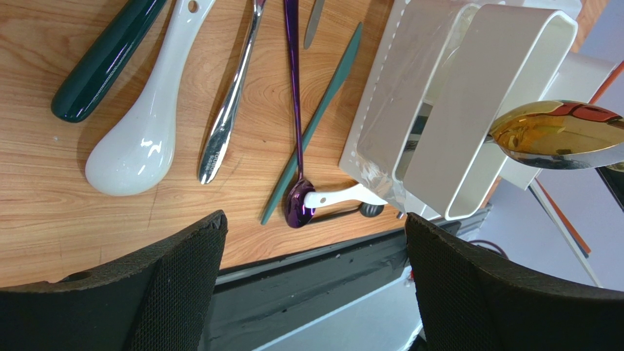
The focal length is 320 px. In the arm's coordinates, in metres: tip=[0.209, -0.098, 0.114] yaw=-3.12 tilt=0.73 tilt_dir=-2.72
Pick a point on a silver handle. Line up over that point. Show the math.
Silver handle: at (217, 142)
Going straight down, the gripper lands at: (217, 135)
Gap right in the image ≈ -0.001 m
Gap up in the image ≈ -0.004 m
Image right, in the arm's axes = (cos(yaw), sin(yaw)) = (cos(-3.12), sin(-3.12)) = (-1.000, -0.022)
Image up, in the arm's axes = (-sin(yaw), cos(yaw)) = (0.022, -1.000)
Move = gap right × image right + gap up × image up = -0.001 × (-1.000, -0.022) + (-0.004) × (0.022, -1.000) = (0.001, 0.004) m
Target = tip + move = (0.209, -0.098) + (0.001, 0.004) = (0.210, -0.094) m
Distance to move = √(0.001² + 0.004²) = 0.004 m
Lined up before moving (within 0.02 m)? 0.004 < 0.02, so yes
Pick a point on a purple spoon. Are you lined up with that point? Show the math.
Purple spoon: at (298, 213)
Going straight down, the gripper lands at: (217, 135)
Gap right in the image ≈ 0.063 m
Gap up in the image ≈ -0.102 m
Image right, in the arm's axes = (cos(yaw), sin(yaw)) = (cos(-3.12), sin(-3.12)) = (-1.000, -0.022)
Image up, in the arm's axes = (-sin(yaw), cos(yaw)) = (0.022, -1.000)
Move = gap right × image right + gap up × image up = 0.063 × (-1.000, -0.022) + (-0.102) × (0.022, -1.000) = (-0.065, 0.101) m
Target = tip + move = (0.209, -0.098) + (-0.065, 0.101) = (0.144, 0.003) m
Distance to move = √((-0.065)² + 0.101²) = 0.120 m
Lined up (within 0.02 m)? 0.120 ≥ 0.02, so no
